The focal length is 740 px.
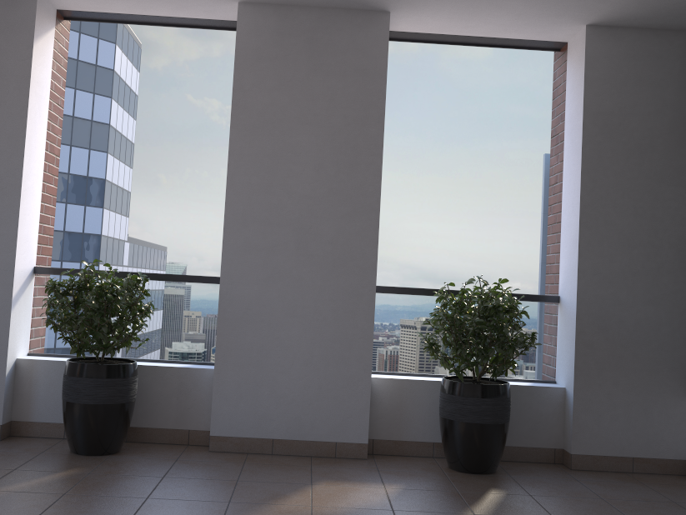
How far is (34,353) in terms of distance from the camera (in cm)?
498

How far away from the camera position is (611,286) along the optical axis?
4822 mm

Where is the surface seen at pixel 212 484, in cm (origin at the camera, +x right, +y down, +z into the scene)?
(-69, 120, 392)

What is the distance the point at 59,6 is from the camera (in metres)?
5.02

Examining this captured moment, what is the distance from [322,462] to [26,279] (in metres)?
2.28

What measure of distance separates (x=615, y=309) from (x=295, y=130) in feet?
7.79

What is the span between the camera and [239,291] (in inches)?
186

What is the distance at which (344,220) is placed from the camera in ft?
15.6

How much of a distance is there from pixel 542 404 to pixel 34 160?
373cm

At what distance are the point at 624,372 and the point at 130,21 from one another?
13.6 ft

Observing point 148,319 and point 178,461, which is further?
point 148,319

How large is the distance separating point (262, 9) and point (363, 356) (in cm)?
235

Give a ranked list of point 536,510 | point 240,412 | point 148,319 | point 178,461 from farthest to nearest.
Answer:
point 148,319 > point 240,412 > point 178,461 > point 536,510

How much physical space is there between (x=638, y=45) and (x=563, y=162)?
90cm

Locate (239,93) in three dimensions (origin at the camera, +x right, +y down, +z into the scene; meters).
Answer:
(-0.67, -1.06, 4.77)

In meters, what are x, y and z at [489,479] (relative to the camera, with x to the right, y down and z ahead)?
(0.86, 1.30, 4.39)

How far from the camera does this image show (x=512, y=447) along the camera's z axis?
4904 mm

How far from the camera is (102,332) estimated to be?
4392mm

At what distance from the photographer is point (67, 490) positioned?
366 centimetres

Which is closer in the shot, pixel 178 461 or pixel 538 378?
pixel 178 461

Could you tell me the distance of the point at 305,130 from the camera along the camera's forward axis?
478cm

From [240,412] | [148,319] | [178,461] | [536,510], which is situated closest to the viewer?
[536,510]

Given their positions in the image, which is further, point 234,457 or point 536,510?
point 234,457
